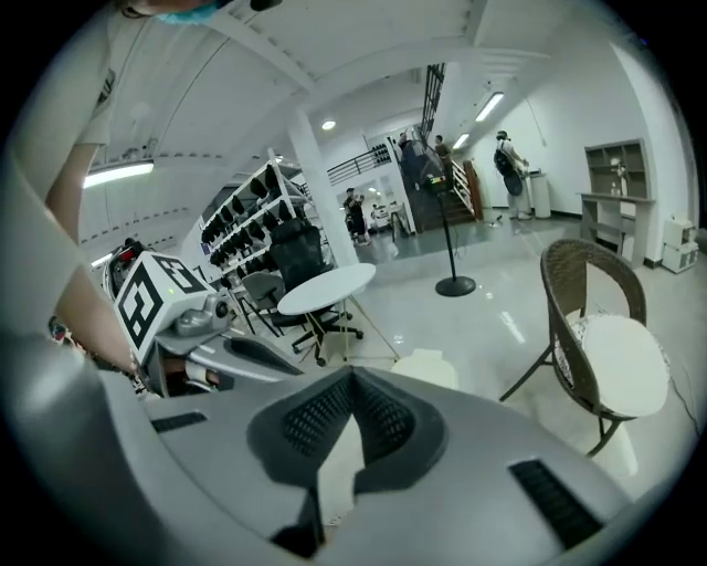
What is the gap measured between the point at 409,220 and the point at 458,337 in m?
3.069

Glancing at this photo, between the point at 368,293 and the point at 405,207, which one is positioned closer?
the point at 368,293

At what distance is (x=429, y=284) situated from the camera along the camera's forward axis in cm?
186.2

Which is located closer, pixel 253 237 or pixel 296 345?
pixel 296 345

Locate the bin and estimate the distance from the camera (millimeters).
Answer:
(428, 366), 482 millimeters

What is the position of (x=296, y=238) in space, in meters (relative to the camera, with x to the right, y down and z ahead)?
(-0.550, -0.438, 1.470)

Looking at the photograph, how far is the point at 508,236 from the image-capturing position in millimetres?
1619

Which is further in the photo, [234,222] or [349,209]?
[349,209]

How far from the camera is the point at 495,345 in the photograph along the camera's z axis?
0.826 metres

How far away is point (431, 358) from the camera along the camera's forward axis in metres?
0.508

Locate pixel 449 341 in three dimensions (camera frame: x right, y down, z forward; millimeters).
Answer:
(642, 384, 1030)

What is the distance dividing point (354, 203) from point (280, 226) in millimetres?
3150

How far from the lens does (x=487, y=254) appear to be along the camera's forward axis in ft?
5.604

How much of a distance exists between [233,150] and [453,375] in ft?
12.152

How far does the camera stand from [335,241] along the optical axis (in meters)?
2.088

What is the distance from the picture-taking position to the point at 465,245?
1.782 meters

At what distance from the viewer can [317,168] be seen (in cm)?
184.1

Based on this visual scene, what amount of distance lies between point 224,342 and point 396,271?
7.119 ft
